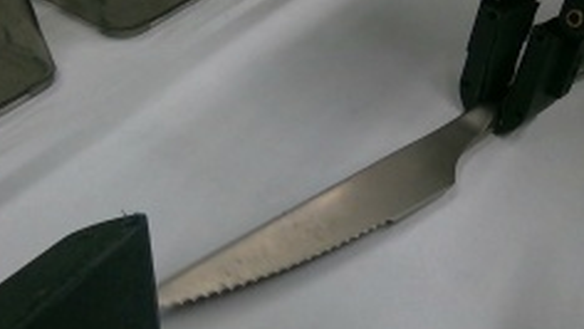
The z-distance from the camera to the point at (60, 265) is 72 millimetres.
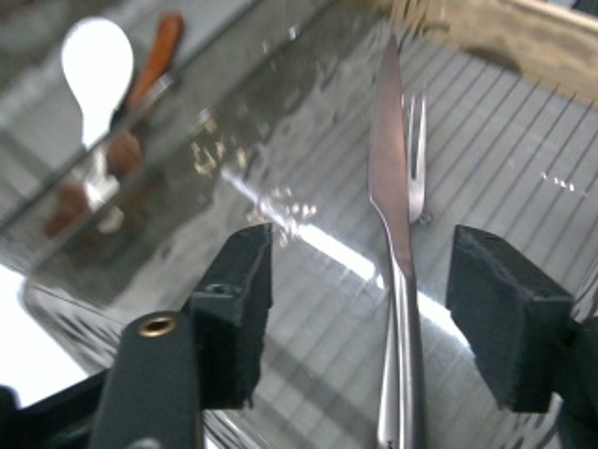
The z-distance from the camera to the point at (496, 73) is 232 millimetres.
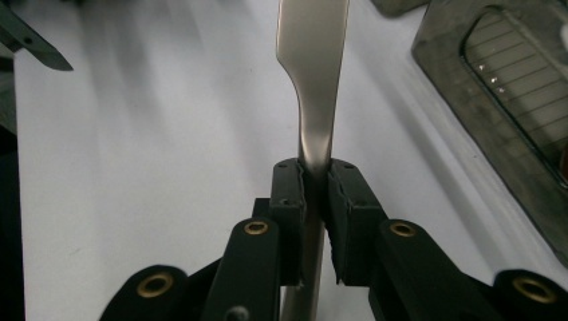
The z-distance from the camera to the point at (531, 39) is 109 millimetres.
